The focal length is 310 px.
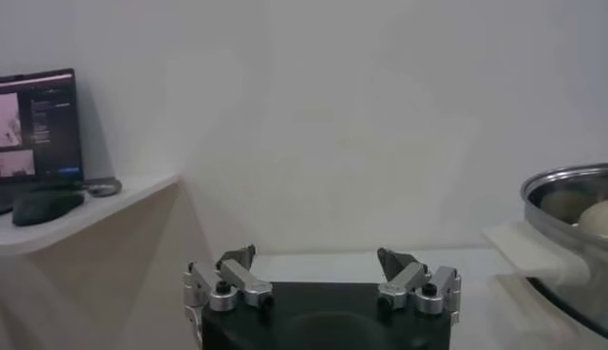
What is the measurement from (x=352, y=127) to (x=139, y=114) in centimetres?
48.1

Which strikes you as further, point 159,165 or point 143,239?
point 143,239

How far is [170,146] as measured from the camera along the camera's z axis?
71.0 centimetres

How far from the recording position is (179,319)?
82.2cm

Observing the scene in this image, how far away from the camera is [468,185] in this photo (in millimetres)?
606

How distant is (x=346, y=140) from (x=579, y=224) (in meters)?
0.381

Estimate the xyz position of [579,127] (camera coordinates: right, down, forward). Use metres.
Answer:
(0.489, -0.093, 0.550)

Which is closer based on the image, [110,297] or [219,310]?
[219,310]

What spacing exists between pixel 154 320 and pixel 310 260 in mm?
498

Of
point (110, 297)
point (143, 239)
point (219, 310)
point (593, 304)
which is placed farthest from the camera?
point (110, 297)

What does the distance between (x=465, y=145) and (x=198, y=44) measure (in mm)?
574

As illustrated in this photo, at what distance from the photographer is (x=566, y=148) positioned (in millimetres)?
561

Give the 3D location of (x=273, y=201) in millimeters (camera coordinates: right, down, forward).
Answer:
(-68, 46, 690)

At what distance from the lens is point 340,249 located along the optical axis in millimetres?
681

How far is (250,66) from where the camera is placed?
2.093 feet

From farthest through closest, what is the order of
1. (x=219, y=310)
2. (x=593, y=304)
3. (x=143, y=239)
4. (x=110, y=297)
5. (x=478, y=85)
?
(x=110, y=297) → (x=143, y=239) → (x=478, y=85) → (x=593, y=304) → (x=219, y=310)

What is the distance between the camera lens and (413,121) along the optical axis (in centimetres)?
60.1

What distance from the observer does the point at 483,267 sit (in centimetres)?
55.3

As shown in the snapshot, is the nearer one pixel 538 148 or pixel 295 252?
pixel 538 148

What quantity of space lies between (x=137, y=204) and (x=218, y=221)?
0.215 metres

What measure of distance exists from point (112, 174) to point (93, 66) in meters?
0.250

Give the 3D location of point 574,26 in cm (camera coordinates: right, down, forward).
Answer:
(45.6, -25.9, 52.5)

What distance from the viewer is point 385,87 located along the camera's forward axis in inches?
23.58
